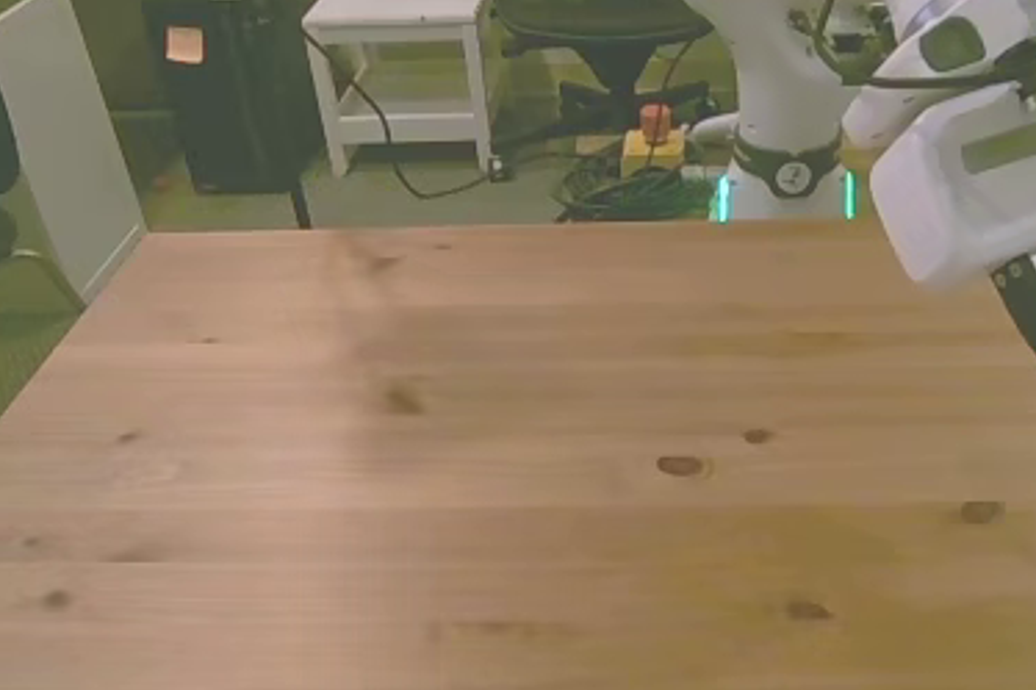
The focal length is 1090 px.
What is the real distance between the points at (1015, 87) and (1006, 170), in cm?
4.5
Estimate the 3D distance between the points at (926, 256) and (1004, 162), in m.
0.058
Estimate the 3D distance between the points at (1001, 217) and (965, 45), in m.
0.078
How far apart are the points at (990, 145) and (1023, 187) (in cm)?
2.4
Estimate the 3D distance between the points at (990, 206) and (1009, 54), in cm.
7.0
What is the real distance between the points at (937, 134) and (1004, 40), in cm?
5.3
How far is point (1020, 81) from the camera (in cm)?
49.8
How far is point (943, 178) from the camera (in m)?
0.468
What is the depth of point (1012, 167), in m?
0.481
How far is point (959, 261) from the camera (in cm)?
46.7
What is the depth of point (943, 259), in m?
0.464
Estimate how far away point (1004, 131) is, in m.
0.490
